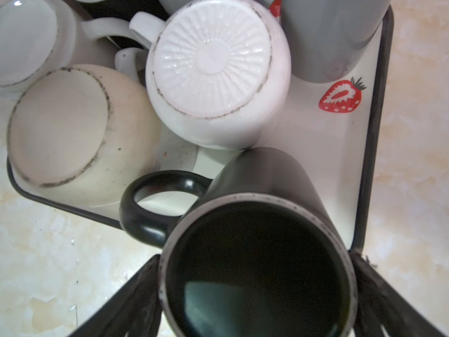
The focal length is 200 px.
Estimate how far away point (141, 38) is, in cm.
15.1
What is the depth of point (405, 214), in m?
0.17
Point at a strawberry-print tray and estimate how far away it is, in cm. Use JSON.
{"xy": [327, 129], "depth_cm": 19.2}
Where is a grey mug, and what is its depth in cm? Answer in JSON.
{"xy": [334, 7], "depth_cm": 12.4}
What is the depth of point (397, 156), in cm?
18.3
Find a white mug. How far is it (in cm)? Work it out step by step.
Location: (218, 67)
Edges: (148, 91), (289, 56)
Apparent size = sqrt((289 - 148)^2 + (91 - 56)^2) = 145 px
Real size: about 8.7 cm
Depth = focal length * real size / apparent size = 200 * 8.7 / 145 = 12.0 cm
